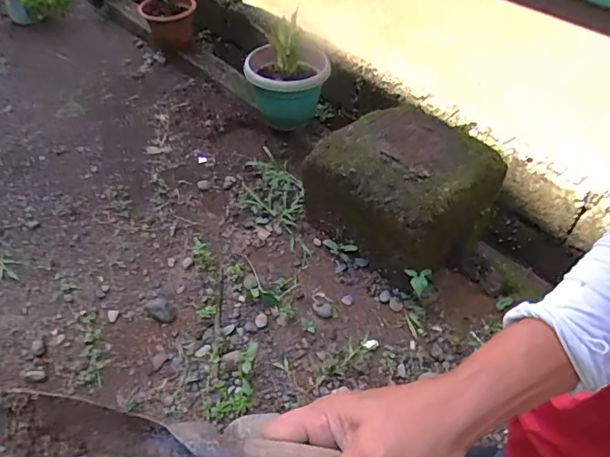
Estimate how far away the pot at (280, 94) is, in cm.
138.2
